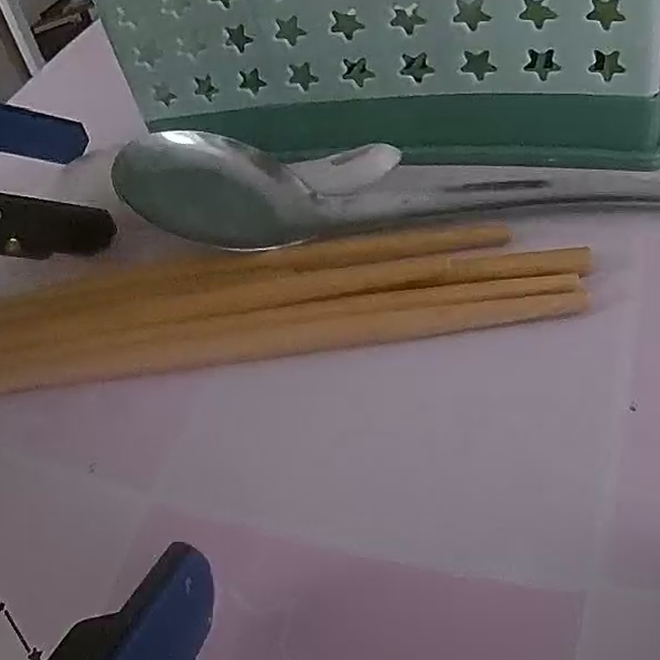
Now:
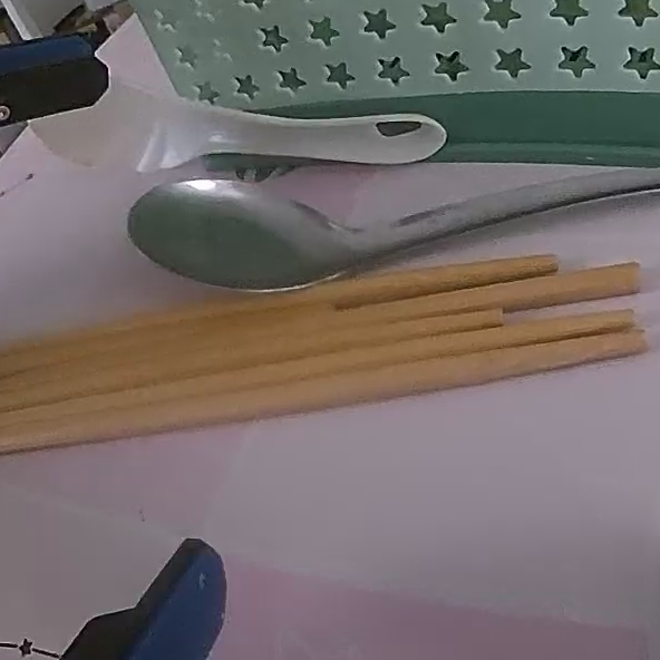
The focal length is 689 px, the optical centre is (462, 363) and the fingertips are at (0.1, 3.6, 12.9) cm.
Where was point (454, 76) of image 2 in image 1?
[419, 77]
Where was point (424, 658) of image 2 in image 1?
[363, 620]
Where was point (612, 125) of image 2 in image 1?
[573, 127]
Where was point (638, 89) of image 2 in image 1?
[601, 92]
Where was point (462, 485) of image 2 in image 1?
[406, 452]
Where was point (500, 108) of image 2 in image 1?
[462, 111]
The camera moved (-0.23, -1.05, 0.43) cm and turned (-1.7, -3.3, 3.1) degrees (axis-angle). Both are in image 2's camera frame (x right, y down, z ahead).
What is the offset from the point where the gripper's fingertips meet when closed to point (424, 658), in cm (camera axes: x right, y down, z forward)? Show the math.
Same point in image 1: (363, 620)
Lens distortion: too large to triangulate
Depth ≈ 12.0 cm
Right of the camera ≈ -0.7 cm
Down from the camera ≈ 5.5 cm
Offset = (right, down, depth) - fingertips = (-0.7, 5.5, 12.0) - (0.1, 3.6, 12.9) = (-0.8, 1.9, -0.9) cm
Is that point where the fingertips would close? maybe
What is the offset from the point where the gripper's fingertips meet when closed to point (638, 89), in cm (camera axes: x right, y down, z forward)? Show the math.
Same point in image 1: (601, 92)
Lens distortion: large, but it has little effect on this depth
Without the rotation = (601, 92) rotated by (1.7, 3.3, -3.1) degrees = (629, 56)
Parallax in y = 56 - 89 = -33 px
Pixels from centre = 56 - 363 = -307 px
Depth = (focal length * move down - pixels from centre * move ahead) / parallax = (689 * (-1.05) - (-307) * 0.43) / (-33) = (-723.45 - (-132.01)) / (-33) = -591.44 / (-33) = 17.9 cm
Right of the camera ≈ 5.0 cm
Down from the camera ≈ -7.7 cm
Offset = (right, down, depth) - fingertips = (5.0, -7.7, 17.9) - (0.1, 3.6, 12.9) = (4.9, -11.3, 5.0) cm
Is that point where the fingertips would close? no
